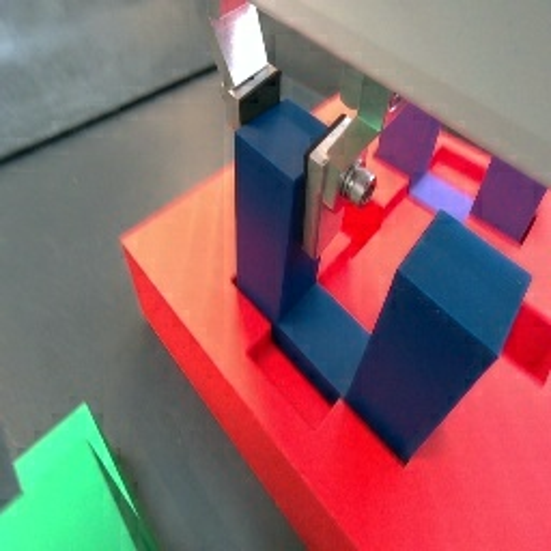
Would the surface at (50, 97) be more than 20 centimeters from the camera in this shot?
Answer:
Yes.
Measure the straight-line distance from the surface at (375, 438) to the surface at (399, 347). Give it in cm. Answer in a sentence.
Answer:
The vector from the surface at (375, 438) to the surface at (399, 347) has a length of 3.9 centimeters.
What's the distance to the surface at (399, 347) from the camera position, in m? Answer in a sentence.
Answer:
The camera is separated from the surface at (399, 347) by 0.111 meters.
